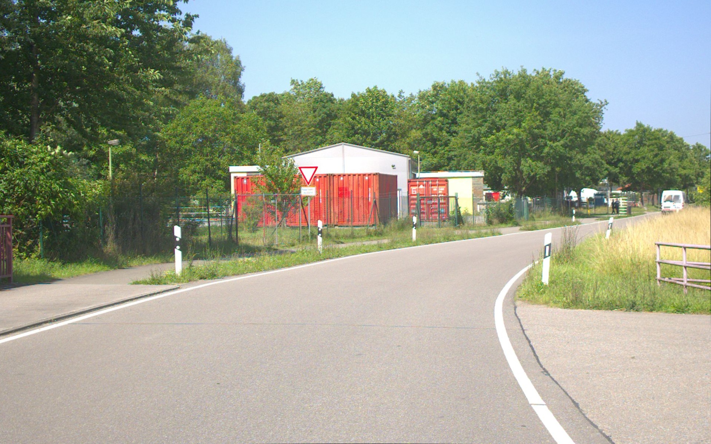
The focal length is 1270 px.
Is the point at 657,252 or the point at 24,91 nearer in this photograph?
the point at 657,252

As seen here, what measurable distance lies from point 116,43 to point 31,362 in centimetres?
2090

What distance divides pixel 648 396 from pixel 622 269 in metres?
17.6

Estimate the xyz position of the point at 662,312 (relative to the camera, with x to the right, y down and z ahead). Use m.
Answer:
(4.56, 1.38, 18.70)

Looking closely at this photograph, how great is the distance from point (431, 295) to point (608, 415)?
12.7 metres

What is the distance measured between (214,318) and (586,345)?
5015mm

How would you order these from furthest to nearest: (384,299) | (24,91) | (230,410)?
(24,91) > (384,299) > (230,410)

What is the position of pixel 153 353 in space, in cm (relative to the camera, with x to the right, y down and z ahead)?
(-200, 136, 1275)

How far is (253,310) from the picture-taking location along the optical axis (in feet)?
59.3

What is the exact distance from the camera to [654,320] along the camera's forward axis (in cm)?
1777

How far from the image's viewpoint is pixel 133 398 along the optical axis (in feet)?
32.1

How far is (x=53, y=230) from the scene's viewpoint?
29.3 metres

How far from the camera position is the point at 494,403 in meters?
9.84

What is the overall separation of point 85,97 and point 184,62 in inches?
111

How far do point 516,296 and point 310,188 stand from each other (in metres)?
35.0

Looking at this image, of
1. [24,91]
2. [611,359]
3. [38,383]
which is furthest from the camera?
[24,91]

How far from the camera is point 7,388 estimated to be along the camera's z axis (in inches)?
407

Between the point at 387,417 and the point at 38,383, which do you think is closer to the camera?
the point at 387,417

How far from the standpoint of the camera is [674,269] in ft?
90.7

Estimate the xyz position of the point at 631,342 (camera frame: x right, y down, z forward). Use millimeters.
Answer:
(3215, 1428, 14634)

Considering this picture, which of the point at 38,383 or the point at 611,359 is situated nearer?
the point at 38,383

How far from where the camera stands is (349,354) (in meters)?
12.7

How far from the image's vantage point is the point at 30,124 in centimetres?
3120
